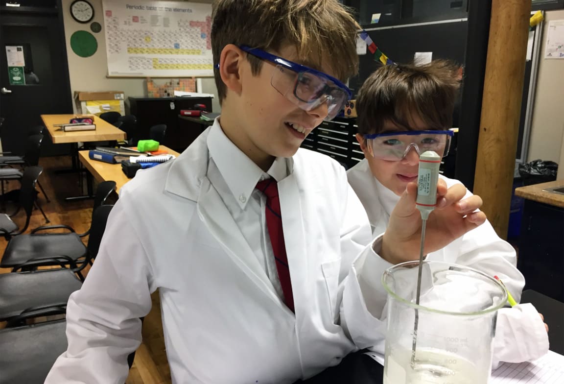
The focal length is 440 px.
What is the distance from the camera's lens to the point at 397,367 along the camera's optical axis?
0.60 metres

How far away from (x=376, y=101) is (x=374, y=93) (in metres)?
0.03

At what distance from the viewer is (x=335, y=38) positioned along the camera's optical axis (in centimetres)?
88

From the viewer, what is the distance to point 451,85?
1.33 m

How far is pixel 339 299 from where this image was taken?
104 cm

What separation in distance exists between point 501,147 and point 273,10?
5.91 ft

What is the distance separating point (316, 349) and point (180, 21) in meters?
7.97

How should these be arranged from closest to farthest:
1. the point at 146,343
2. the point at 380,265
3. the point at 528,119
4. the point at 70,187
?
the point at 380,265 < the point at 146,343 < the point at 528,119 < the point at 70,187

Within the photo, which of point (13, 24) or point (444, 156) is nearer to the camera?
point (444, 156)

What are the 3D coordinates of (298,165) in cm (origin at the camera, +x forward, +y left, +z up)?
(108, -4, 7)

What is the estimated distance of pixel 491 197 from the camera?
2.31 metres

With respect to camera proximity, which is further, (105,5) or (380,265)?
(105,5)

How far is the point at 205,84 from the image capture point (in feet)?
27.7

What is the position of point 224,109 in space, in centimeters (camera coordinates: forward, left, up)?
(100, 13, 19)

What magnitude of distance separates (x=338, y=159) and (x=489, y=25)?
6.08 feet

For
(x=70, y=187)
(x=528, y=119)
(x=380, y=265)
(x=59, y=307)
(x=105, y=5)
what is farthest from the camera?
(x=105, y=5)

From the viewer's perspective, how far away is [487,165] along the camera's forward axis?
2279 mm

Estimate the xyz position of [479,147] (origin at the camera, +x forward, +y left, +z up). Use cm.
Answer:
(231, -105, 24)

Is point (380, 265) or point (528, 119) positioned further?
point (528, 119)

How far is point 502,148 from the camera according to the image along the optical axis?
223cm

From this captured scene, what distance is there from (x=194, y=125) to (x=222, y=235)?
261 inches

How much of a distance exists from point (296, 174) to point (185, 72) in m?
7.60

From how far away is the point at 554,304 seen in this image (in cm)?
124
